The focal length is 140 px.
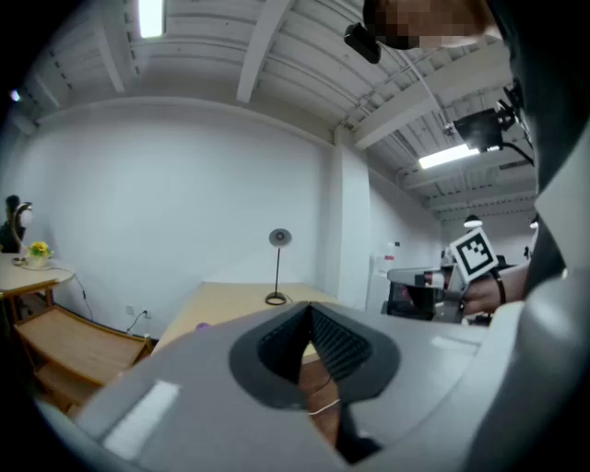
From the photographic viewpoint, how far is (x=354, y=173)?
1.504 meters

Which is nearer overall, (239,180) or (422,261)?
(239,180)

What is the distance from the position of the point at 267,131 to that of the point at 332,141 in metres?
0.843

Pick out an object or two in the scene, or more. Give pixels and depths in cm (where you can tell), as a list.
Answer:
- cloth [200, 324]
- counter [239, 300]: 79.1 cm

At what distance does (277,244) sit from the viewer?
82.8 cm

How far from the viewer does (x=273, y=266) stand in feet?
3.954

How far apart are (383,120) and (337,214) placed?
1.311m

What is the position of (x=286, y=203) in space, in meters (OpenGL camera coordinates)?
(-0.112, 0.293, -1.294)

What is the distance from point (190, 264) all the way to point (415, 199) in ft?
14.315

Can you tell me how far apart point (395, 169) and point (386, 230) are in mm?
1449

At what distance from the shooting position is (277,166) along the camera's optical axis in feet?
4.137

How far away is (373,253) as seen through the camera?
191.8cm

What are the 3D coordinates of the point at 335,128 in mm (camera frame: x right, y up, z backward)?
(515, 1472, -1628)

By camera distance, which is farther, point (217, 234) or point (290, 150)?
point (290, 150)

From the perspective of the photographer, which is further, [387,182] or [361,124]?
[387,182]

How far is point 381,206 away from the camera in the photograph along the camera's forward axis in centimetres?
207.7

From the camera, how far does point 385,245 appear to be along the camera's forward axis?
208.1 cm

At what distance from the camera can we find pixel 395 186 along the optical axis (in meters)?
2.315
